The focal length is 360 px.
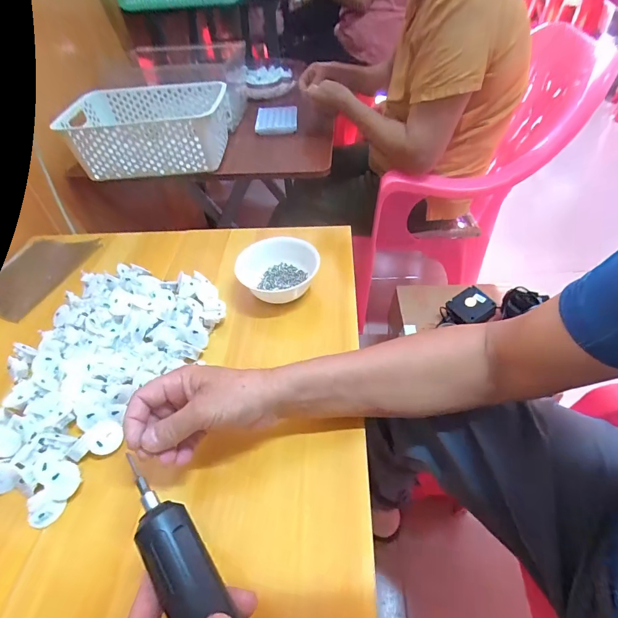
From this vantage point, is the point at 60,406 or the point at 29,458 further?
the point at 60,406

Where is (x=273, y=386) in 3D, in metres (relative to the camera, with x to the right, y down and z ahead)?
(-0.032, 0.070, 0.326)

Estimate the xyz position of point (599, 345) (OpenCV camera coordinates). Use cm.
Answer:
(21.1, 2.7, 26.4)

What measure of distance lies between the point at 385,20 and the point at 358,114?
701 mm

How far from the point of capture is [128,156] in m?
0.70

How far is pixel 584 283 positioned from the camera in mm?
275

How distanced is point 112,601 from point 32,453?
0.545 ft

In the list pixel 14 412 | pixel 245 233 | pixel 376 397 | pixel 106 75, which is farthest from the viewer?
pixel 106 75

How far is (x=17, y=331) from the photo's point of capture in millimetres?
503

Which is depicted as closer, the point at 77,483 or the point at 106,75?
the point at 77,483

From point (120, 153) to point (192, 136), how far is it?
0.15 m

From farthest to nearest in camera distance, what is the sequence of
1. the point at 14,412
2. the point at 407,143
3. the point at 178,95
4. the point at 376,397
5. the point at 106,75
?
the point at 106,75, the point at 178,95, the point at 407,143, the point at 14,412, the point at 376,397

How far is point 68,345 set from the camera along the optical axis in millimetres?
466

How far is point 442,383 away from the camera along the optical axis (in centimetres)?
35.2

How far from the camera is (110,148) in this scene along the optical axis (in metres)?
0.69

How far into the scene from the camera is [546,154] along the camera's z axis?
0.69 metres

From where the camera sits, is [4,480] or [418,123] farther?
[418,123]

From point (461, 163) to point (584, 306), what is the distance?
585 mm

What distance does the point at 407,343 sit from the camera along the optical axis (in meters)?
0.36

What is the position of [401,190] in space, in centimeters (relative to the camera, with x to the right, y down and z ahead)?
(19.0, -24.5, 74.6)

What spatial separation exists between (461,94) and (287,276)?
1.467 feet

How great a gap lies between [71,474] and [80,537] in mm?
58

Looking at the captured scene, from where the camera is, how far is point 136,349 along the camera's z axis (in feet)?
1.48
